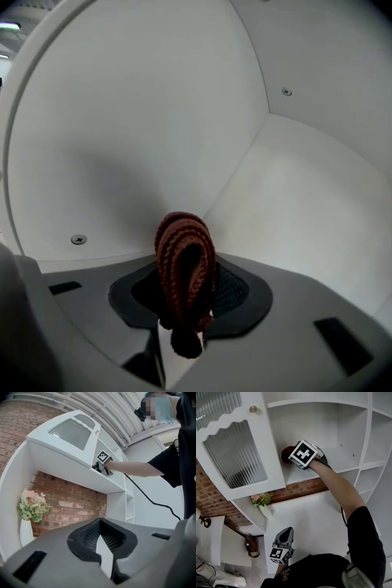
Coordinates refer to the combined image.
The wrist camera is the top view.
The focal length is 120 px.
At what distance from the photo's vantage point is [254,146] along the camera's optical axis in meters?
0.18

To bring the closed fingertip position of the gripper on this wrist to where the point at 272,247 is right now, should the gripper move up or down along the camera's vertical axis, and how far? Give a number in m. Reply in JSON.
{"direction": "down", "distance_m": 0.024}

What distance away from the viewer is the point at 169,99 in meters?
0.07

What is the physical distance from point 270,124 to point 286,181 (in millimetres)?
103

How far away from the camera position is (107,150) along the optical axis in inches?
2.36

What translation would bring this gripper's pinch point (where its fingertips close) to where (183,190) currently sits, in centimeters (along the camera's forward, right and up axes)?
(2.6, -0.3, 5.8)

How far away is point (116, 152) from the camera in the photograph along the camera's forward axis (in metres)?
0.07

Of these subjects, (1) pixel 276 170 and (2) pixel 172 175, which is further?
(1) pixel 276 170

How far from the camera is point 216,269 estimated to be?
8.2cm

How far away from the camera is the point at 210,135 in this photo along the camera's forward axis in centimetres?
11.2

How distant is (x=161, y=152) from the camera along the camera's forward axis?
3.46 inches

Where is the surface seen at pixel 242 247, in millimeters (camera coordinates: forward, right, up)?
(169, 74, -82)

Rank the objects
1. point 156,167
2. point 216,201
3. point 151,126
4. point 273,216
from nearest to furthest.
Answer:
point 151,126 → point 156,167 → point 273,216 → point 216,201

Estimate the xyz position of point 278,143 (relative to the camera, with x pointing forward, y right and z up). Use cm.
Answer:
(15.5, 13.3, 8.4)

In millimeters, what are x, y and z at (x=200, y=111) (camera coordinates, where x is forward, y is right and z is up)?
(88, 4, 74)

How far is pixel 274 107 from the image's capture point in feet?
0.47

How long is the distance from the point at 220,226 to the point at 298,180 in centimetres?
14.3

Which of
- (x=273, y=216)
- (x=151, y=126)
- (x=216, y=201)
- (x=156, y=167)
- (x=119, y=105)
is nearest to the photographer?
(x=119, y=105)

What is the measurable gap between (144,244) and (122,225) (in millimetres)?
52

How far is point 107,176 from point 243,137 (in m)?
0.17

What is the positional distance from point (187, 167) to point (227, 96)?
0.09 meters

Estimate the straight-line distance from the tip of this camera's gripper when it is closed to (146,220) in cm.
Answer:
5.1

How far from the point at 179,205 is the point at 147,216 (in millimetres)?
42

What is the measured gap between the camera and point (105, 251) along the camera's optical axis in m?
0.10

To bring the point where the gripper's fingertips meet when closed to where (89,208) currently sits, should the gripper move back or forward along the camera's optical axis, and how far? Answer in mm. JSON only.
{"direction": "back", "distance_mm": 39}

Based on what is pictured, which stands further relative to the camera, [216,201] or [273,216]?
[216,201]
